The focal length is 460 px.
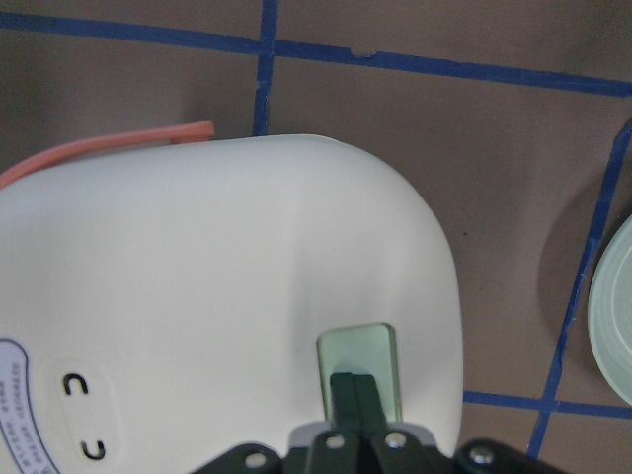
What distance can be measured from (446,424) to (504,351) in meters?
0.21

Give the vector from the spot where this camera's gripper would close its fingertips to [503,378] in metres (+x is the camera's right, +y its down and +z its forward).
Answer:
(0.130, 0.053, 0.195)

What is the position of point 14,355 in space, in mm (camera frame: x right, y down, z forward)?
(-97, 38, 143)

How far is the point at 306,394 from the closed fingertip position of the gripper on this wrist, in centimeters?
2.0

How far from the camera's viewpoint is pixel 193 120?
12.12 inches

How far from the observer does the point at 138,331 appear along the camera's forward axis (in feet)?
0.47

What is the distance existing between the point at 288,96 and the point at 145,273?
0.20 metres

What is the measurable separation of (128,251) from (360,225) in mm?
72

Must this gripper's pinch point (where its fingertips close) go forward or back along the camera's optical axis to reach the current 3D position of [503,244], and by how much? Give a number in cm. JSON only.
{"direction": "forward", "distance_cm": 16.7}

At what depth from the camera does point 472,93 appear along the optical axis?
0.987 feet

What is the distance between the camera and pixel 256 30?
0.962ft

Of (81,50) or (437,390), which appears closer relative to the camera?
(437,390)

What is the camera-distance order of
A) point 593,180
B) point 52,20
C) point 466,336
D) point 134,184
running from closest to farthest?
point 134,184
point 52,20
point 593,180
point 466,336

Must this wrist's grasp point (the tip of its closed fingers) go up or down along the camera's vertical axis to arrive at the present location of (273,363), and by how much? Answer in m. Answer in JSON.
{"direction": "up", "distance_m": 0.018}

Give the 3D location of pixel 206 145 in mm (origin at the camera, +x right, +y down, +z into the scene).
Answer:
(-39, -30, 156)

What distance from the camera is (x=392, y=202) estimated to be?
14.8 centimetres

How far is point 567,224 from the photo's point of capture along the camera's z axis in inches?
12.69

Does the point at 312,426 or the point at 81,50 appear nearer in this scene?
the point at 312,426

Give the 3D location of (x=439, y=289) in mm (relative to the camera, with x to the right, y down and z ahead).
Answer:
(39, 19, 152)

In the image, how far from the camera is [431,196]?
31.9cm

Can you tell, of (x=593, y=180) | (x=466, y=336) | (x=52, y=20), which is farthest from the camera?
(x=466, y=336)

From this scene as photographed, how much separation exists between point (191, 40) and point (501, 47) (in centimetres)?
20.0

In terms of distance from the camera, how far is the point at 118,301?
14.1cm

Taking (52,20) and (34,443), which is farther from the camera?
(52,20)

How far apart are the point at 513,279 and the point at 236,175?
0.26 meters

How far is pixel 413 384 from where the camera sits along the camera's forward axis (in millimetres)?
152

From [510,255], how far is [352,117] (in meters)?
0.15
